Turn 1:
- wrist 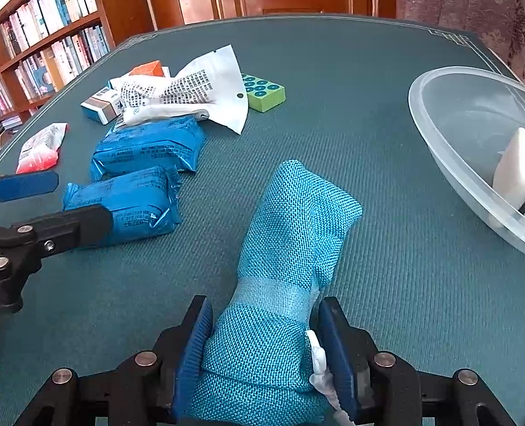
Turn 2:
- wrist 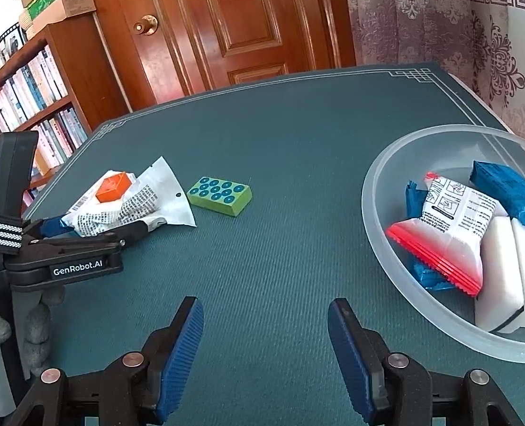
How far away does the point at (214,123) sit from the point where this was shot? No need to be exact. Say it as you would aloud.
Four hundred thirty-one millimetres
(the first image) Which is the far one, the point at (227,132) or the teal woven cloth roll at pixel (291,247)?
The point at (227,132)
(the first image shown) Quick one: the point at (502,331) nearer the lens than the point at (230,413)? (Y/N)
N
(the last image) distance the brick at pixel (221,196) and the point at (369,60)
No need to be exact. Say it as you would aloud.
Four hundred twenty-four millimetres
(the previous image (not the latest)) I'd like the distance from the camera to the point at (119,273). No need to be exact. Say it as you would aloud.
One hundred fifty-four millimetres
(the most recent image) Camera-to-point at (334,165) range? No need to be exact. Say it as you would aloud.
Two hundred eighty-three millimetres
